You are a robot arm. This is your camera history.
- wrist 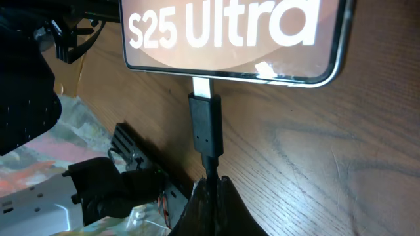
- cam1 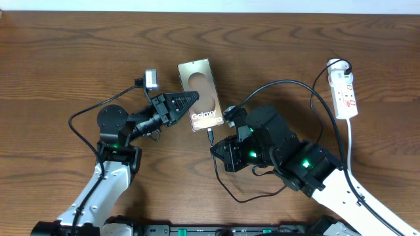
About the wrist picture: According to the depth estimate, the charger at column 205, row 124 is 8.5 cm from the camera.
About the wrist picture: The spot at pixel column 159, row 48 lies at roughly 7.4 cm from the camera.
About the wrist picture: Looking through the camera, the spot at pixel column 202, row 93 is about 8.1 cm away.
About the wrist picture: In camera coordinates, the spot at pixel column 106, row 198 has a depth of 29.5 cm.
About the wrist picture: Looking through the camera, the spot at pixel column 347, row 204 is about 23.3 cm away.
